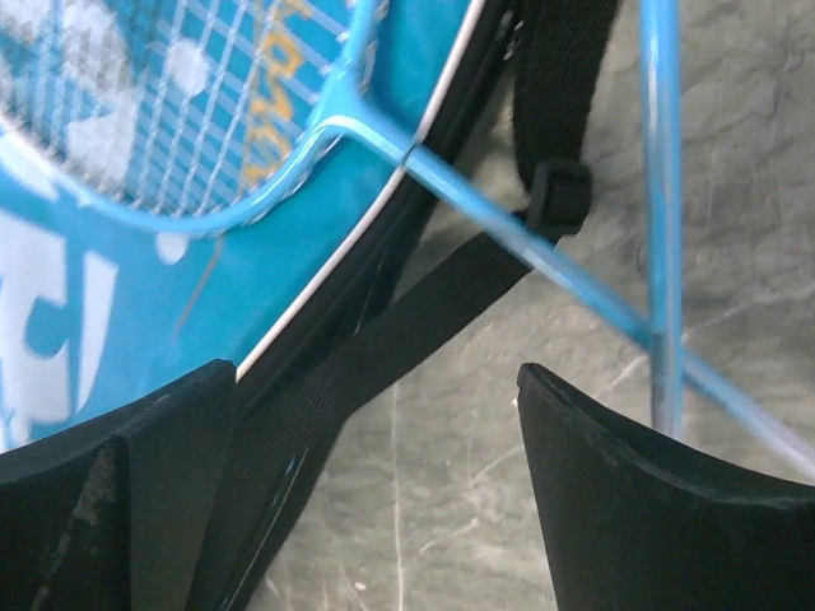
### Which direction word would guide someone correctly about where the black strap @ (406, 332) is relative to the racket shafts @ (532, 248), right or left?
left

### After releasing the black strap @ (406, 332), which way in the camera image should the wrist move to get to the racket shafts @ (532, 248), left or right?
right

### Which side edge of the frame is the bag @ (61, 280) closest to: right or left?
left

